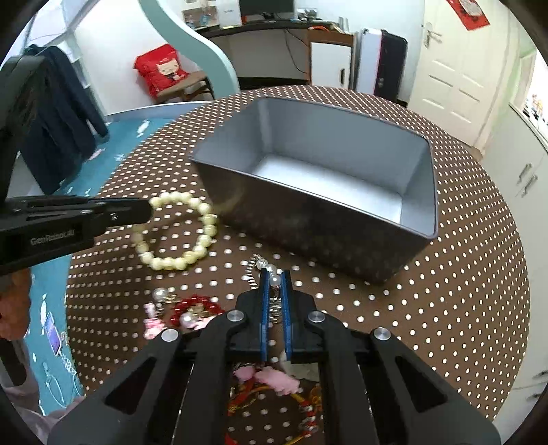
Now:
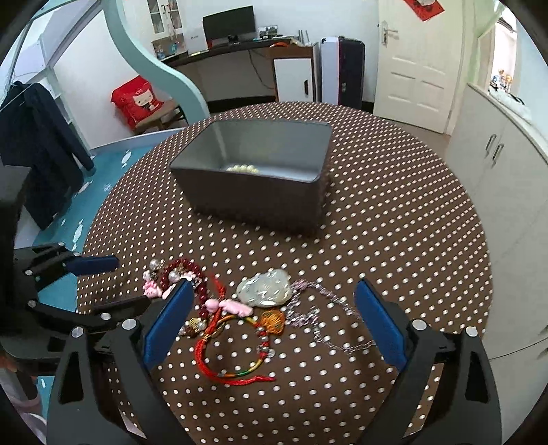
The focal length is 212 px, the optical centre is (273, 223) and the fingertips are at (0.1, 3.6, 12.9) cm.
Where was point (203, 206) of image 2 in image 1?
[233, 215]
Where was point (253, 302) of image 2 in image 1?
[303, 375]
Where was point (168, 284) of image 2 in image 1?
[179, 327]
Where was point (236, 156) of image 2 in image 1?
[281, 147]
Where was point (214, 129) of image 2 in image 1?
[259, 107]
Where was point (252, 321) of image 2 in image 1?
[299, 398]
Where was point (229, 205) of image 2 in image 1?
[273, 226]
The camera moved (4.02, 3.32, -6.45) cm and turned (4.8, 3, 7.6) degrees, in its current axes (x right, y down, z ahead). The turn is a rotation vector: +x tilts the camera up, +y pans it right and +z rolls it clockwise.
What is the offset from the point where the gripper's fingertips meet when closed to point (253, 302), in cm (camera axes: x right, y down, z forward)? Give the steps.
In image 1: (303, 375)
Lens distortion: too large to triangulate
Depth ≈ 15.9 cm
Right of the camera ≈ -1.6 cm
Down from the camera ≈ 6.2 cm
Offset = (right, down, depth) - fingertips = (-1.6, 6.2, 15.9) - (0.1, 3.6, 12.9) = (-1.7, 2.6, 3.0) cm
Between the fingers? no
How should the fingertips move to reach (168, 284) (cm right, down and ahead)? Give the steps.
In image 1: (179, 327)
Lens distortion: too large to triangulate
Depth ≈ 17.9 cm
Right of the camera ≈ -10.1 cm
Down from the camera ≈ 5.9 cm
Offset = (right, down, depth) - fingertips = (-10.1, 5.9, 17.9) - (0.1, 3.6, 12.9) = (-10.2, 2.3, 5.0) cm
Between the fingers? no
